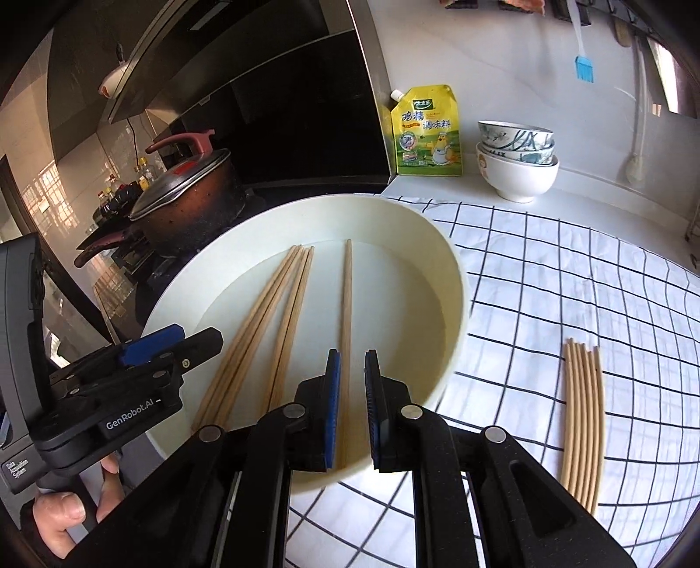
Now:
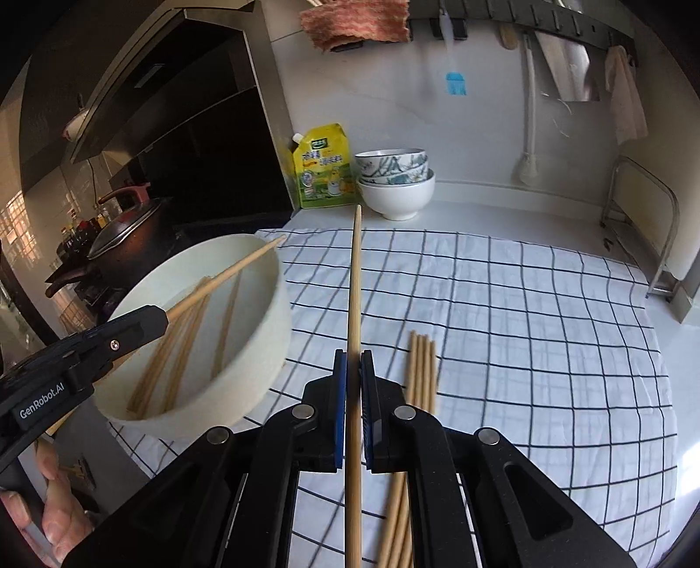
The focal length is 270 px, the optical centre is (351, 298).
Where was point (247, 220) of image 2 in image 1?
[334, 183]
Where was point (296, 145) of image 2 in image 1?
[395, 103]
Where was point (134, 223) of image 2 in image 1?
[192, 177]
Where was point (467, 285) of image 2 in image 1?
[606, 289]
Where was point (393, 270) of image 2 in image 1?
[534, 261]
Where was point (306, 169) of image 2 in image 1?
[407, 131]
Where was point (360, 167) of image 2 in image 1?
[488, 136]
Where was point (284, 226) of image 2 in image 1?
[383, 193]
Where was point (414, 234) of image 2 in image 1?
[548, 222]
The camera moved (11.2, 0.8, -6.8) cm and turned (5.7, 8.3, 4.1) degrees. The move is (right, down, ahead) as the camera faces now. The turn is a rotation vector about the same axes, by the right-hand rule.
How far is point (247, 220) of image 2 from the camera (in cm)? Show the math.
Match in image 1: (334, 183)
Lens distortion: too large to triangulate
Depth ≈ 59.1 cm
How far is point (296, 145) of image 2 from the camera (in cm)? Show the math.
Match in image 1: (395, 103)
Lens distortion: too large to triangulate
Depth ≈ 51.2 cm
